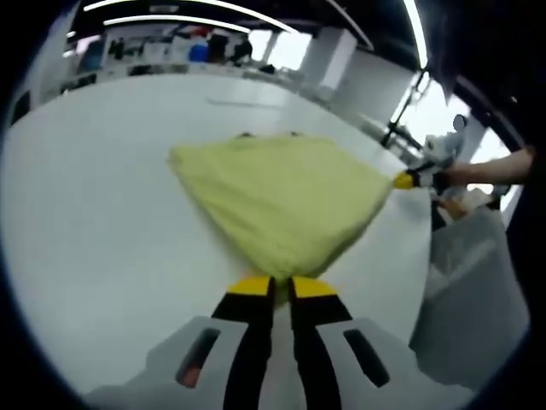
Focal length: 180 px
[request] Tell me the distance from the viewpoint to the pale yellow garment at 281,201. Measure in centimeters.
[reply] 18.9 centimeters
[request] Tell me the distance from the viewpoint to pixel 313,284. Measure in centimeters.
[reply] 10.0 centimeters
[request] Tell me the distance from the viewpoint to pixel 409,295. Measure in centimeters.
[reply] 15.8 centimeters
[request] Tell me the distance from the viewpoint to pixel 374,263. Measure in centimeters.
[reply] 18.2 centimeters
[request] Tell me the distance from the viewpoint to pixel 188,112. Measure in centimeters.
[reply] 31.4 centimeters
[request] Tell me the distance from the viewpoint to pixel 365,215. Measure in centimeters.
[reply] 22.3 centimeters
